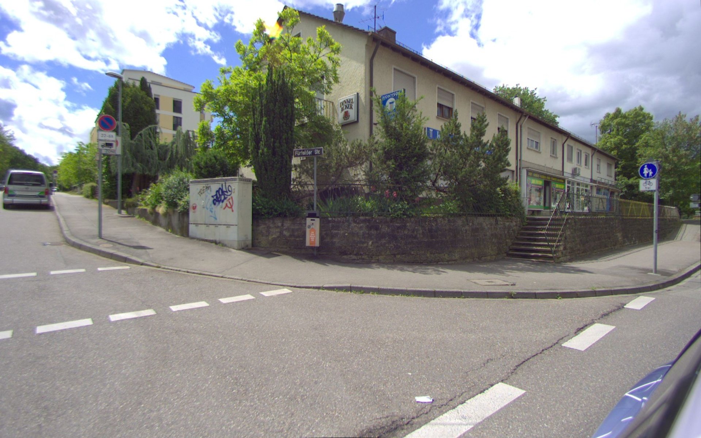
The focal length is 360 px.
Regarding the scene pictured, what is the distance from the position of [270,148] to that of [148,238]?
4106mm

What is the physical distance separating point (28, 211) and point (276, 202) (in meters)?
14.7

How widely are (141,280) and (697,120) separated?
47.1 metres

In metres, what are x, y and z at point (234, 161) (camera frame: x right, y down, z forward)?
(-3.56, -1.66, 11.63)

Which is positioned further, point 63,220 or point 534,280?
point 63,220

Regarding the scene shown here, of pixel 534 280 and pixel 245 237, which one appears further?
pixel 245 237

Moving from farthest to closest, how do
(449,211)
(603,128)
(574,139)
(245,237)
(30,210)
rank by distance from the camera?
1. (603,128)
2. (574,139)
3. (30,210)
4. (449,211)
5. (245,237)

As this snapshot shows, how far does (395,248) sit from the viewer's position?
31.7 feet

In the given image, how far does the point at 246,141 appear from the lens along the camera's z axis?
1183 centimetres

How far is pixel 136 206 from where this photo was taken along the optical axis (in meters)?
15.7

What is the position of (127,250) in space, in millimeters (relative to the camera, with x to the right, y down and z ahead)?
(-5057, 789, 8401)

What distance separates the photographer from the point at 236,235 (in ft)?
31.4

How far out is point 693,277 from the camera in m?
9.75

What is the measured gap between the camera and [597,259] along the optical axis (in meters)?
12.0

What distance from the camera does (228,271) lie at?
738cm

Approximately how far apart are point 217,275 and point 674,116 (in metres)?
46.3

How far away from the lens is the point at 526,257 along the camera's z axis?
12.0 meters

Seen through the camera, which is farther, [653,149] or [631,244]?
[653,149]

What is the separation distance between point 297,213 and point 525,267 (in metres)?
6.36

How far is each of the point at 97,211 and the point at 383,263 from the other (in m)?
15.6

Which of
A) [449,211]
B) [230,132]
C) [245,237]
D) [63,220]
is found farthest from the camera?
[63,220]

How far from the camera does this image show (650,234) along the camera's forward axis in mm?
22438

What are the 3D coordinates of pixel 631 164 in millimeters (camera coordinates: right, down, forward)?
(34127, -5848, 43341)
